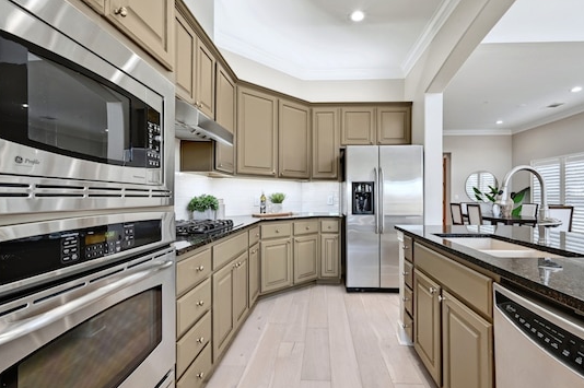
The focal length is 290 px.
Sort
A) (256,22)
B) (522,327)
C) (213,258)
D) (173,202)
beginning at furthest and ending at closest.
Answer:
(256,22) > (213,258) > (173,202) > (522,327)

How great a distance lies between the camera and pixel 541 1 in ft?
8.06

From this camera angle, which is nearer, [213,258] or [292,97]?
[213,258]

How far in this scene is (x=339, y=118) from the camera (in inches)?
157

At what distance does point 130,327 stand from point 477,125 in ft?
25.0

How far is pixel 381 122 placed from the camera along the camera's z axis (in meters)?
3.93

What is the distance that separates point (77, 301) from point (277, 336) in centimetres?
196

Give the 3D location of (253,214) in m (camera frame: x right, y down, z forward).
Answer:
(-0.49, 0.27, 3.79)

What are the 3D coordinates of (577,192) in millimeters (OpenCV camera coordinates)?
(5415, -24, 5154)

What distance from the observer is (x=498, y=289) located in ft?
3.27

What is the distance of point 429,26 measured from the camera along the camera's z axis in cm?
304

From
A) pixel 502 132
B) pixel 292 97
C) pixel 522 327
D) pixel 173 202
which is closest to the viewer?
pixel 522 327

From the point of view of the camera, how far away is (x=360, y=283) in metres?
3.47

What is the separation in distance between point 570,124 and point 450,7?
4910 mm

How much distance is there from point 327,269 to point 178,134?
2.38m

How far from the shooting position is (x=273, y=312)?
9.56ft

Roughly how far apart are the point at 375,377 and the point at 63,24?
2.22m

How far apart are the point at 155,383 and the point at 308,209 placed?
3323 mm

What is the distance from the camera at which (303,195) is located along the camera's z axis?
14.1 ft

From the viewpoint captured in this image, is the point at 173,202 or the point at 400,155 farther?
the point at 400,155

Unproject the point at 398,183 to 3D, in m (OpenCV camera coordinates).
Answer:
(1.29, -0.13, 3.40)

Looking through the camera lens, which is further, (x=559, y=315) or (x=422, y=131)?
(x=422, y=131)

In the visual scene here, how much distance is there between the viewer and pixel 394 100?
13.5 ft
